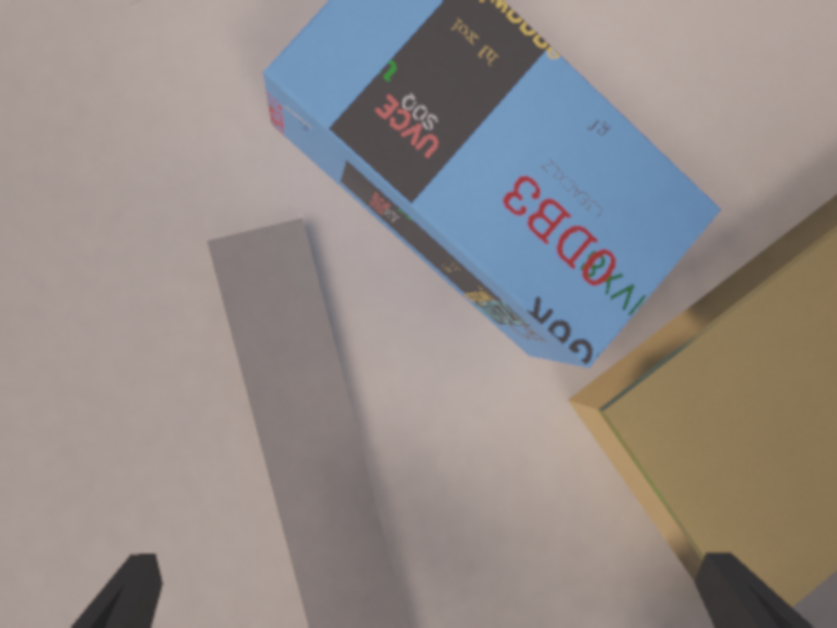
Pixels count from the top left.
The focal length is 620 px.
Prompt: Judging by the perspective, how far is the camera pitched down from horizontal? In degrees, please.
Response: 79

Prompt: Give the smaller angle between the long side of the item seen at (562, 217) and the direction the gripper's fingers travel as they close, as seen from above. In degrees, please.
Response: 41

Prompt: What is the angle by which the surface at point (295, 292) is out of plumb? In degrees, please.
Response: 90

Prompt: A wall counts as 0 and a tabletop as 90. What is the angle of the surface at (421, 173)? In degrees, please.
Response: 90

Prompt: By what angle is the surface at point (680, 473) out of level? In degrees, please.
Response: 0

